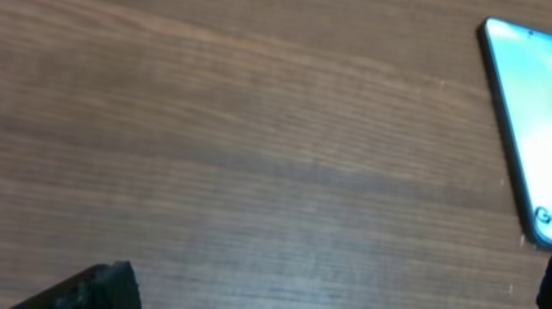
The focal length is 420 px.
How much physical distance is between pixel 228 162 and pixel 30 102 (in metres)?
0.081

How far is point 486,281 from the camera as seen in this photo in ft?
0.576

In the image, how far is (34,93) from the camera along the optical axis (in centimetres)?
17.9

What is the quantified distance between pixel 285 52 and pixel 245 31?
2.3 cm

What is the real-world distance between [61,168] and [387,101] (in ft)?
0.496

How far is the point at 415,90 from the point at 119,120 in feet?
0.493

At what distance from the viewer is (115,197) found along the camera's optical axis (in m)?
0.164

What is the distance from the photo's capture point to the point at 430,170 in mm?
199

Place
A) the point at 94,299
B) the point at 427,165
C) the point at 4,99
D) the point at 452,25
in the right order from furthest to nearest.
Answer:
the point at 452,25, the point at 427,165, the point at 4,99, the point at 94,299

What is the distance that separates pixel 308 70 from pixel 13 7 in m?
0.136

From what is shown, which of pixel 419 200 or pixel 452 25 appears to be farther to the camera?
pixel 452 25

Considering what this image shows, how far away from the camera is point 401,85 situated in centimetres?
22.4

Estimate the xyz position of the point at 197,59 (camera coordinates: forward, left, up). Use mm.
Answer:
(204, 37, 45)

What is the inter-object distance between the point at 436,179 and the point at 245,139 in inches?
3.68

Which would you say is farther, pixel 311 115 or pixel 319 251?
pixel 311 115

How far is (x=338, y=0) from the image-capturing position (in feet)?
0.817

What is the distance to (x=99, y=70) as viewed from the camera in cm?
19.1

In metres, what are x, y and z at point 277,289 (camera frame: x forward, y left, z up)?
(0.158, -0.001, -0.050)

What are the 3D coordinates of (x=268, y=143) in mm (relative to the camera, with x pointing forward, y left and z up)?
(189, 3, 5)

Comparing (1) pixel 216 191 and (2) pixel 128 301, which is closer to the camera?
(2) pixel 128 301

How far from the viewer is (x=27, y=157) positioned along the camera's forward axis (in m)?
0.165

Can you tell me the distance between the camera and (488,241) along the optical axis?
0.186 metres

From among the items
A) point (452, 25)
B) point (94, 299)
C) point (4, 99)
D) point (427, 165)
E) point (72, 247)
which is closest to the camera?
point (94, 299)
